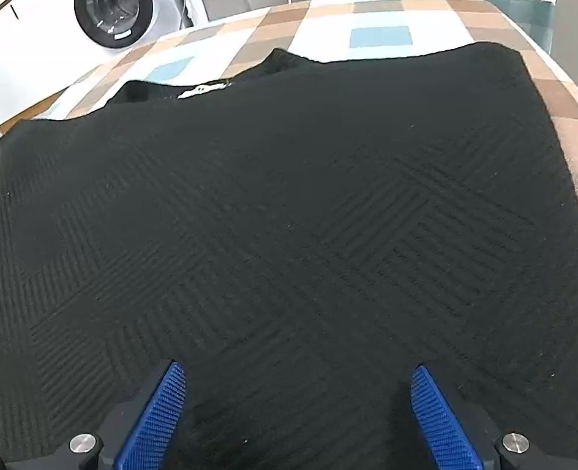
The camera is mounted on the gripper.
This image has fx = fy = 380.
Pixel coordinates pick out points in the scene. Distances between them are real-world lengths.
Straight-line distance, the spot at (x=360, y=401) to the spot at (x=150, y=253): 0.124 metres.
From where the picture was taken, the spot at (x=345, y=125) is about 0.211 metres away.
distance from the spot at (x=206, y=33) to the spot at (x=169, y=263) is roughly 0.497 metres
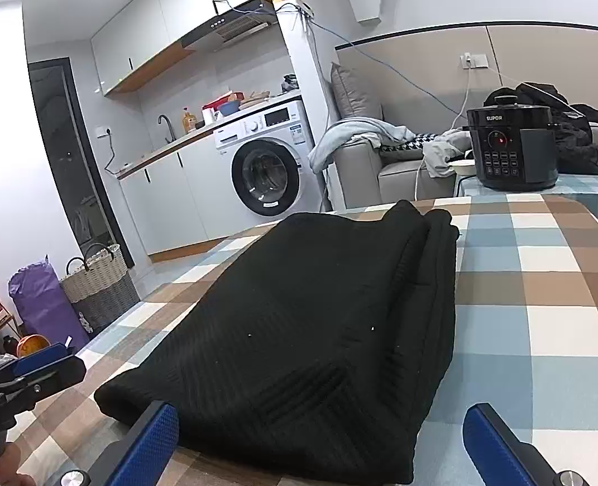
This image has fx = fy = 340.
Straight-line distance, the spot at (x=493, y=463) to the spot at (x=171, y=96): 3.468 metres.
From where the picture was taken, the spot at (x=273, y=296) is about 0.301 metres away.
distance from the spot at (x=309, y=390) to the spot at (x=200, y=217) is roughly 2.657 metres
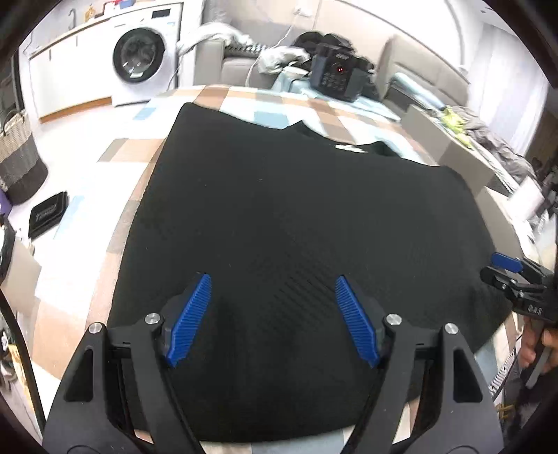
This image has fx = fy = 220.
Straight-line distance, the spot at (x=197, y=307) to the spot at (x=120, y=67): 2.078 metres.
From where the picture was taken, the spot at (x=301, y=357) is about 0.137 metres away.
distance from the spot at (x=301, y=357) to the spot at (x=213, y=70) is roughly 1.804 metres
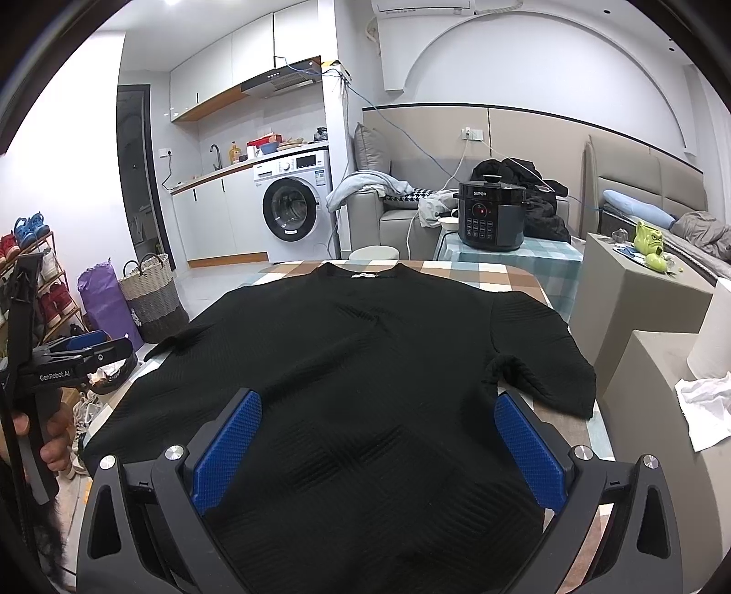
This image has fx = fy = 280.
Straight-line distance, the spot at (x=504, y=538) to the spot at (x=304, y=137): 2.849 metres.
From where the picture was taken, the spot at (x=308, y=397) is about 0.295 metres away.
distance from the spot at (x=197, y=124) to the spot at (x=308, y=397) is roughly 3.679 metres
